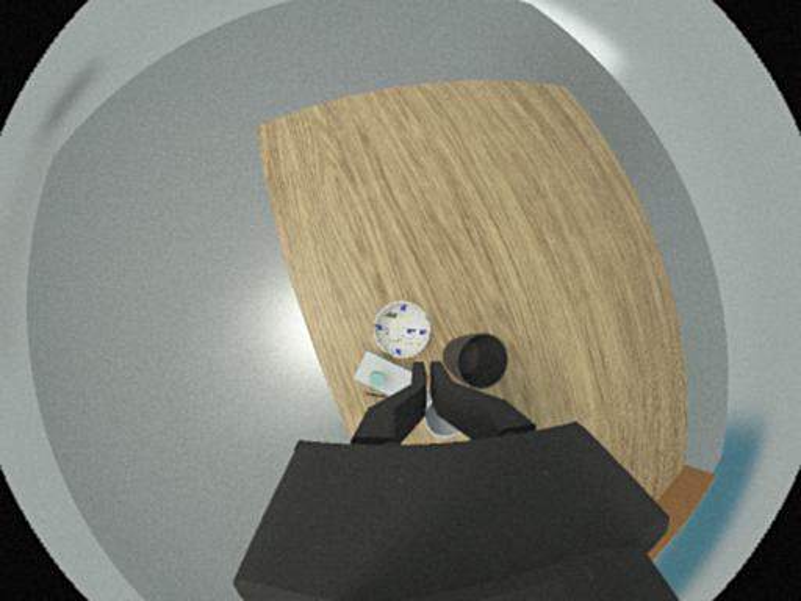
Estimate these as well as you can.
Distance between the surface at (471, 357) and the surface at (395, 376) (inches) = 6.2
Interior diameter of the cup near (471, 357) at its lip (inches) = 3.3
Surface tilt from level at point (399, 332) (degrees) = 2
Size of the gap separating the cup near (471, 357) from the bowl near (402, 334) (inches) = 1.5
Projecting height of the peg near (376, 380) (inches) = 1.1
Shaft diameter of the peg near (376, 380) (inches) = 1.0
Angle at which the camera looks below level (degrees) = 81
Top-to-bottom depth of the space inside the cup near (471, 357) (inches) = 4.2
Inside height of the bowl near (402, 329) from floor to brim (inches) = 1.3
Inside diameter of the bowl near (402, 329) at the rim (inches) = 3.7
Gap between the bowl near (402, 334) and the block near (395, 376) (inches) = 0.4
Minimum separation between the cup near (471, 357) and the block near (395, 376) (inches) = 2.0
